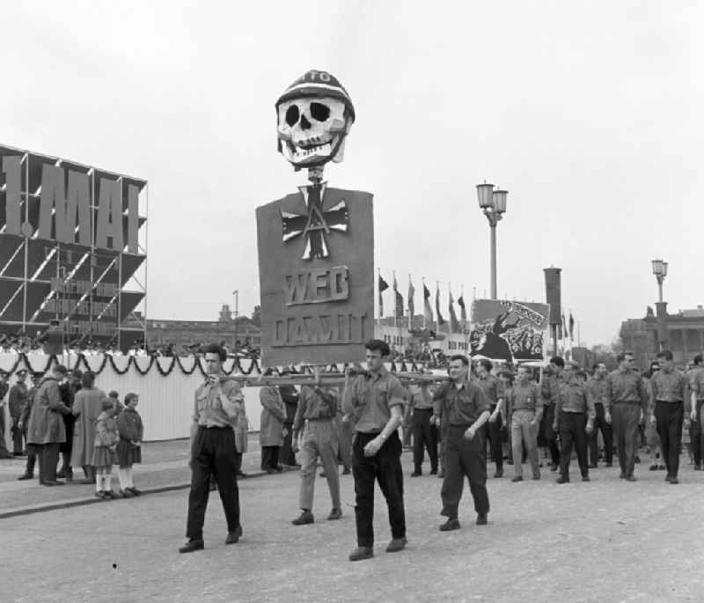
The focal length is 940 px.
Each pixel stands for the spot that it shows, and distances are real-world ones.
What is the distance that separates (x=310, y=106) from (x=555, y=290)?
12840 mm

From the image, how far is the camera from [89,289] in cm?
3934

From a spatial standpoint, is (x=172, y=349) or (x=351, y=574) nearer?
(x=351, y=574)

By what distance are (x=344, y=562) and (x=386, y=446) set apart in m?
1.14

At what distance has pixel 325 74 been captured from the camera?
33.4ft

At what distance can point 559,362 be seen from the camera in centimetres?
1698

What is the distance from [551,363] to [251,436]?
1335 cm

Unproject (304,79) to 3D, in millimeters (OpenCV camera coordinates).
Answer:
(-506, -2382, 10117)

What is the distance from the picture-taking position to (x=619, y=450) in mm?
14297

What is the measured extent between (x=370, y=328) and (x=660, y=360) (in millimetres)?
6801

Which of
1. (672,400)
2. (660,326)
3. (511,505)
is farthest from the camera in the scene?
(660,326)

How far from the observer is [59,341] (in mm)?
23172

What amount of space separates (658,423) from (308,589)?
28.9 feet

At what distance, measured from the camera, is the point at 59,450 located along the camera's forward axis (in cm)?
1524

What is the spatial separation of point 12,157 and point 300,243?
31.7m

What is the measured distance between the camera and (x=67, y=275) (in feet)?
116

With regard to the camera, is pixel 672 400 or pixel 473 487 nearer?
pixel 473 487

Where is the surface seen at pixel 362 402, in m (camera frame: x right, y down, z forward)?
(0.09, 0.94, 8.75)

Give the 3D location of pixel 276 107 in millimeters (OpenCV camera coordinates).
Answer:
(-824, -2121, 10320)

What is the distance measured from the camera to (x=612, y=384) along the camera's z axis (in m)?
14.6

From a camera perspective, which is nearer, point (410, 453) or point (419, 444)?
point (419, 444)

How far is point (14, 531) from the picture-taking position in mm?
10539

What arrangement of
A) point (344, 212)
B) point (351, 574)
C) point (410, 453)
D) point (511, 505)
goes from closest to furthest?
point (351, 574) < point (344, 212) < point (511, 505) < point (410, 453)
